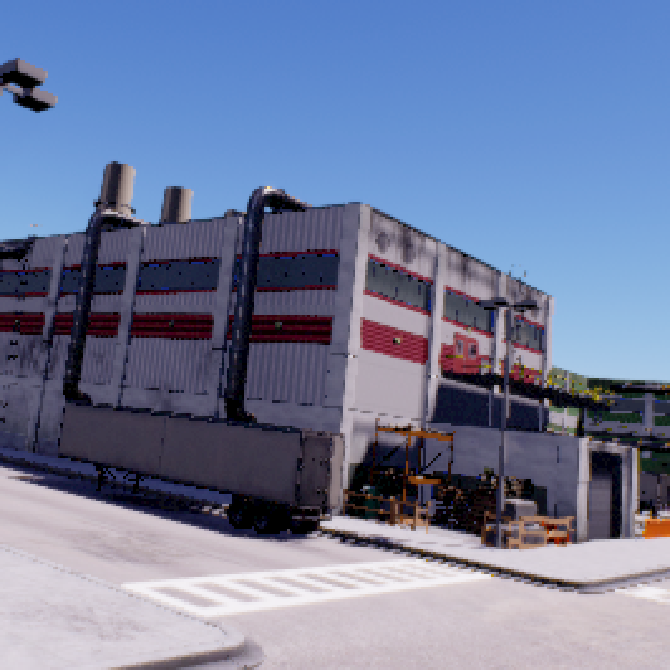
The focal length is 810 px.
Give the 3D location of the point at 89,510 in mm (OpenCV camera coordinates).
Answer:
(-9524, 6663, 30406)

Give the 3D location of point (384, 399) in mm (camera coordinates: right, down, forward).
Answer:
(2189, 3144, 42096)

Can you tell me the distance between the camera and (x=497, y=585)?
26640mm

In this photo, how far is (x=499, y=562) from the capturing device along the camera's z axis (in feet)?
98.2

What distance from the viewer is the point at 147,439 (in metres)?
35.1

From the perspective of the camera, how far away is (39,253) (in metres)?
55.3

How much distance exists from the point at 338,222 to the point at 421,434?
36.7 ft

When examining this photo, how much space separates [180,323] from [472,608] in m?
27.8

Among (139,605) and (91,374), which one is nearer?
(139,605)

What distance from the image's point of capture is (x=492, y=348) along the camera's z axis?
52.4 meters

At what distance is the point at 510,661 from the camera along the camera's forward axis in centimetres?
1738

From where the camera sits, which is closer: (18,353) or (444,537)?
(444,537)

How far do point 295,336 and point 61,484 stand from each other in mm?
13540

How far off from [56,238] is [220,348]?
61.5 feet

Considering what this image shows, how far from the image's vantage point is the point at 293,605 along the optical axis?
19330 millimetres

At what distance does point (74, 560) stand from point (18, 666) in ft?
31.5

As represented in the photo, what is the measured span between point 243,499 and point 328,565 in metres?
6.62

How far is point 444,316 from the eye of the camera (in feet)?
156

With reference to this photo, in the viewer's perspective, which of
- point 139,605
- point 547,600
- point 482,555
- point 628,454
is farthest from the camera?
point 628,454

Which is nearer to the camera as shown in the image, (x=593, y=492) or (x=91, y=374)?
(x=593, y=492)

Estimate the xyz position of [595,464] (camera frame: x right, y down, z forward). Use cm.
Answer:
(1281, 640, 4403)

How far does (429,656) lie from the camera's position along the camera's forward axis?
16.8 meters

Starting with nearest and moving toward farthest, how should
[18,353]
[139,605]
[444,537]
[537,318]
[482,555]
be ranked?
[139,605], [482,555], [444,537], [18,353], [537,318]
